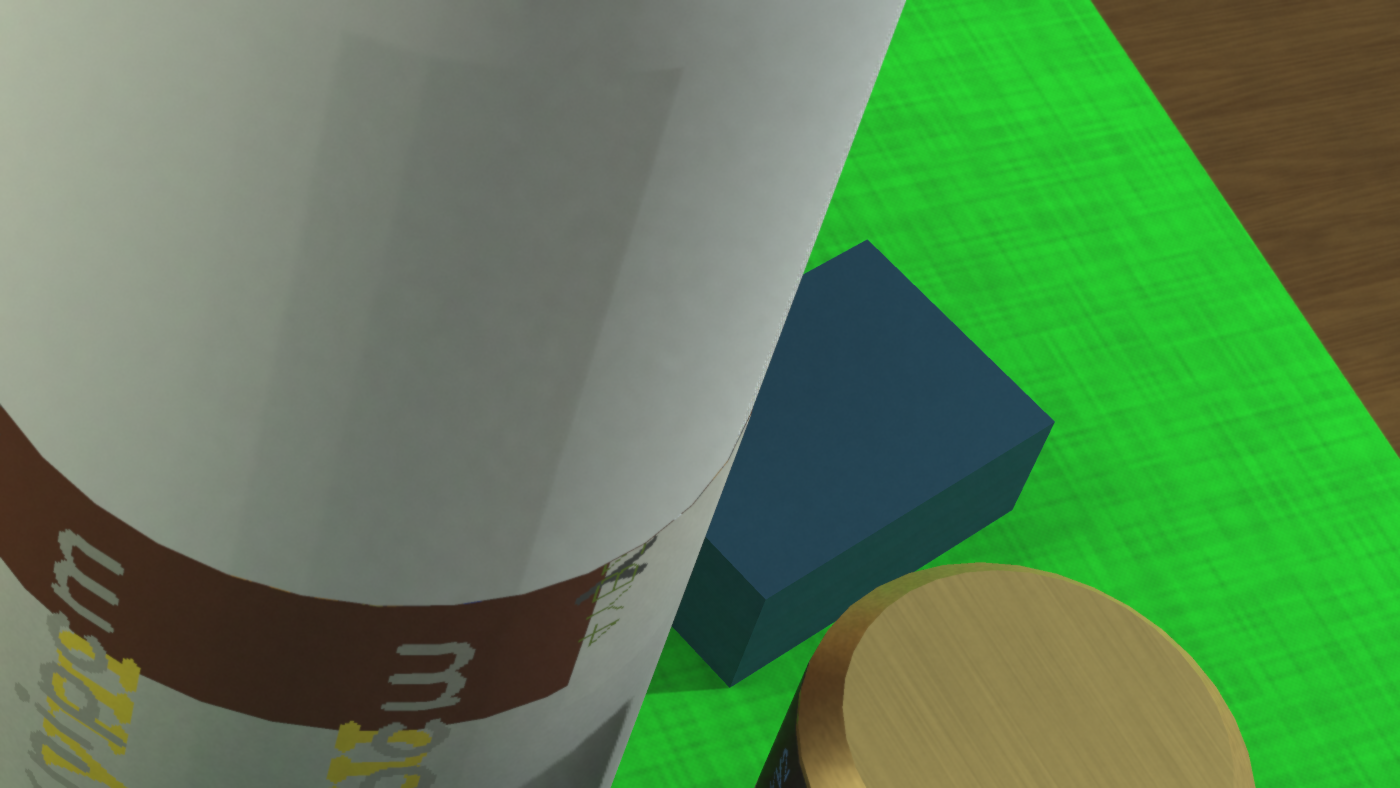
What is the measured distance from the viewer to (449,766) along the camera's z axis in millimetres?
378

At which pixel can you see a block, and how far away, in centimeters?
(853, 463), 55.1 centimeters

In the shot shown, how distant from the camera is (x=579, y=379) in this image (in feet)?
1.08

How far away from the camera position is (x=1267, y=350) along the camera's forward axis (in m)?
0.62

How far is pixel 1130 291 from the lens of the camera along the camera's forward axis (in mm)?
623

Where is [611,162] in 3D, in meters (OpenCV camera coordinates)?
(-0.008, -0.020, 0.304)

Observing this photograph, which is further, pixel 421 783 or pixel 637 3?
pixel 421 783

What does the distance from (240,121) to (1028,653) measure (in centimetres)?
12.9

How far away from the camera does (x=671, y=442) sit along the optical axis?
1.145 feet

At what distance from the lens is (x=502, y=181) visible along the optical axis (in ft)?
0.99

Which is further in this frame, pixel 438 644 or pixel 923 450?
pixel 923 450

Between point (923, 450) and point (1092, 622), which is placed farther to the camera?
point (923, 450)

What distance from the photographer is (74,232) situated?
0.33 metres

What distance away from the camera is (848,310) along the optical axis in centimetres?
57.2

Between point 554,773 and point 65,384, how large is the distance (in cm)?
8.2

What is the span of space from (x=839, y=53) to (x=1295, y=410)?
0.32 meters

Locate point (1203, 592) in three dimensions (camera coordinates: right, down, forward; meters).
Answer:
(0.084, 0.033, 0.582)

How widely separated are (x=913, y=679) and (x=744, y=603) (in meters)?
0.15
